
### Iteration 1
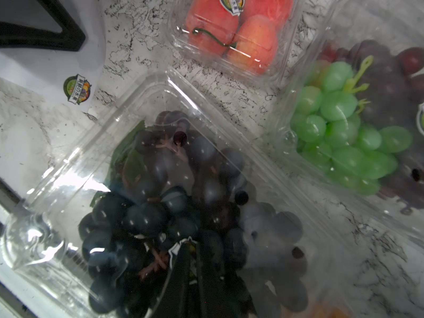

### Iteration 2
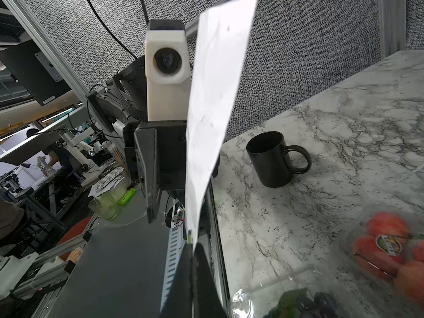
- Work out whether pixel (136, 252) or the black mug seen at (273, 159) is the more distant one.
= pixel (136, 252)
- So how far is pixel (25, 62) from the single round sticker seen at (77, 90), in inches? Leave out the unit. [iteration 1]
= 1.9
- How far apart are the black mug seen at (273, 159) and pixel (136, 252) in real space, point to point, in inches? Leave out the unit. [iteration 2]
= 17.3
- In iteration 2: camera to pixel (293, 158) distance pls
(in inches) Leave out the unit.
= 19.8
